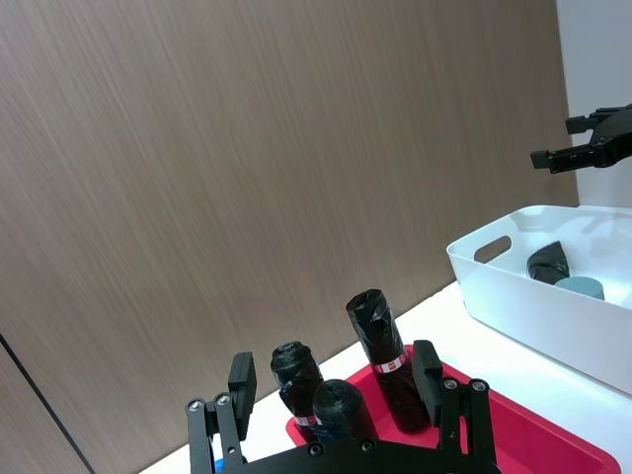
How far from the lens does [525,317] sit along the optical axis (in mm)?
467

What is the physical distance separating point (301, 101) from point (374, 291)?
11.40 inches

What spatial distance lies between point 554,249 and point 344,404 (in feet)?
1.566

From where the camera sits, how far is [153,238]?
48.3cm

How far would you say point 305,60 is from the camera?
53.9 centimetres

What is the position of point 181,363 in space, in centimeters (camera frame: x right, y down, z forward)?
(-18.2, 17.6, 51.5)

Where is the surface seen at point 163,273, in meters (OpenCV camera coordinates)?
(-0.197, 0.052, 0.493)

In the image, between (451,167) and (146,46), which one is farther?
(451,167)

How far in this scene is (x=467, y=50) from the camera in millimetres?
657

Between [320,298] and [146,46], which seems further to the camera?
[320,298]

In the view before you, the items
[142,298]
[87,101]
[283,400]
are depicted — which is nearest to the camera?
[283,400]

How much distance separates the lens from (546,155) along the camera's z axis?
40.6cm

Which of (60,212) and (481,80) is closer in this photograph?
(60,212)

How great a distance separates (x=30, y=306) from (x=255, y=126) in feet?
1.117

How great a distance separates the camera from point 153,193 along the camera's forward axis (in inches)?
18.77

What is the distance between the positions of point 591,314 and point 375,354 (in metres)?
0.216

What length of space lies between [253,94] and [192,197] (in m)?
0.158

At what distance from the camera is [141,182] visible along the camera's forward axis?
1.542 ft

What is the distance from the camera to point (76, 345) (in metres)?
0.459

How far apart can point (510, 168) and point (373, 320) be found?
0.508 m

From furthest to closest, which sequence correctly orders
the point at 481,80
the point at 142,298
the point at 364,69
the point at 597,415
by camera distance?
the point at 481,80, the point at 364,69, the point at 142,298, the point at 597,415

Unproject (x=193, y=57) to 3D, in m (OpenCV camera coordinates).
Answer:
(-0.154, -0.215, 0.477)

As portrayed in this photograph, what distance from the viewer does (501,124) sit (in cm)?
71.1
